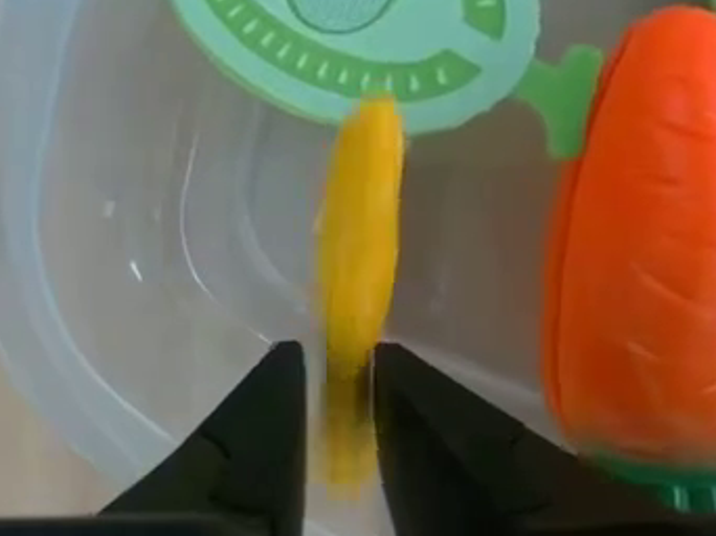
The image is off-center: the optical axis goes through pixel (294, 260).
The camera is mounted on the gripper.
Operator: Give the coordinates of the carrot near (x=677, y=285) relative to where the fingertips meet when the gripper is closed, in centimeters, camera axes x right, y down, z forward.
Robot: (4.5, -1.4, -1.0)
